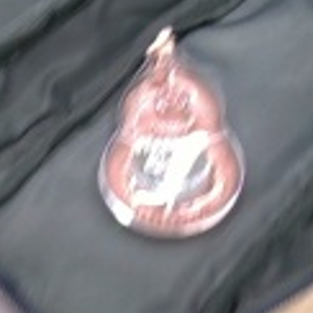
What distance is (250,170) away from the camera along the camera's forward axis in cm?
22.5

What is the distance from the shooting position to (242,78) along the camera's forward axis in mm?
251

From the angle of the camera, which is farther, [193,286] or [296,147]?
[296,147]

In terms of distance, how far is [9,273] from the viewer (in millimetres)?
201

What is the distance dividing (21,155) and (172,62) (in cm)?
7.9

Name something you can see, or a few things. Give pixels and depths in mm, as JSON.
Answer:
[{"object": "small reddish gourd-shaped charm", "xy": [170, 149], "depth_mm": 220}]

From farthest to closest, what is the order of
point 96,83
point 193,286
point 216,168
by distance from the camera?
point 96,83
point 216,168
point 193,286

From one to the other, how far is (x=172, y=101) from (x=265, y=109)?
0.129ft

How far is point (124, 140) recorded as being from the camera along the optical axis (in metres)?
0.227

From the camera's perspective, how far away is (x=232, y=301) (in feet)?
0.649

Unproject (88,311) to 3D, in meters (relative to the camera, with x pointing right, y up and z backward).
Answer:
(-0.024, -0.055, -0.194)

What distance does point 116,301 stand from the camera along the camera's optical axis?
19.7cm

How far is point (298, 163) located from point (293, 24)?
0.078 m

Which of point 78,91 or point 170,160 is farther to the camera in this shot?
point 78,91

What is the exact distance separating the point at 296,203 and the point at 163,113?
0.209 feet

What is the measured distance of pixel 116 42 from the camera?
0.819 ft

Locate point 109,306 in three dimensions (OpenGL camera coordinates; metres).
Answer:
(-0.017, -0.054, -0.195)

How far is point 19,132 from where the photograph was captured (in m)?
0.225
